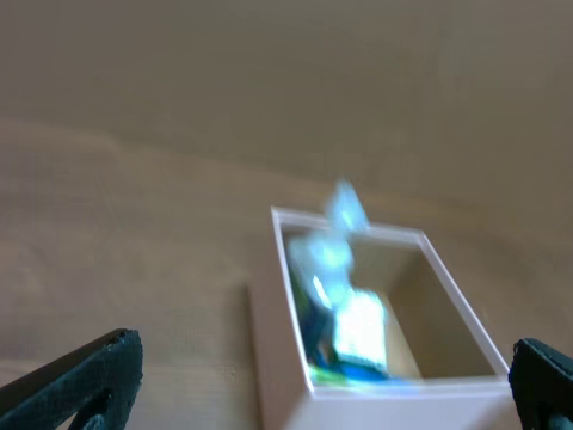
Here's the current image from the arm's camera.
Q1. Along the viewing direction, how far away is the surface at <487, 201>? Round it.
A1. About 0.78 meters

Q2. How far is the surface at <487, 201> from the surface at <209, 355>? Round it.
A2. About 0.67 meters

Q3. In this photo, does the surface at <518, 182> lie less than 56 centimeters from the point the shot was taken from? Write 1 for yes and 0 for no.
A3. 0

